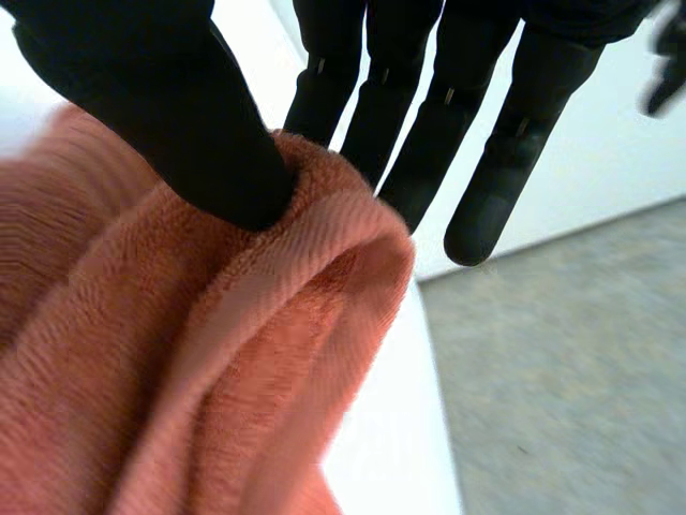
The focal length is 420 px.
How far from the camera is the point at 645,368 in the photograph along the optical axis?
58.7cm

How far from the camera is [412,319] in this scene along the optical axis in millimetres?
684

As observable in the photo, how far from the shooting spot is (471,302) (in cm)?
79.6

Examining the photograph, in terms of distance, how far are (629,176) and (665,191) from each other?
0.078 m

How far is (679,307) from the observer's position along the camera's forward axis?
0.620m

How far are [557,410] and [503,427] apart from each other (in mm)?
81

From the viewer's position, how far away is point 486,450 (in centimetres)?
61.2

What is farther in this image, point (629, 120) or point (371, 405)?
point (629, 120)

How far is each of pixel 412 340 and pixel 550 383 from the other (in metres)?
0.221

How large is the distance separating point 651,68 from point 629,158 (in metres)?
0.144

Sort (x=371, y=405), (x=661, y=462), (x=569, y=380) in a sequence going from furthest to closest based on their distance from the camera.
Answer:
(x=569, y=380) > (x=661, y=462) > (x=371, y=405)

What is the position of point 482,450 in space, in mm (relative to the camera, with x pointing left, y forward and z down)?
(-210, 614, 287)

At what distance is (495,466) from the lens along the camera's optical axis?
0.591 m

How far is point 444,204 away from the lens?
29.09 inches

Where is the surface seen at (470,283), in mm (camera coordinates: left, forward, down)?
(-256, 827, 58)

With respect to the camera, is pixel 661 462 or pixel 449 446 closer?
pixel 661 462

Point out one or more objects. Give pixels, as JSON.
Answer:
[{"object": "orange towel", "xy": [162, 376]}]

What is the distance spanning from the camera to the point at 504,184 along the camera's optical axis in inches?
5.35
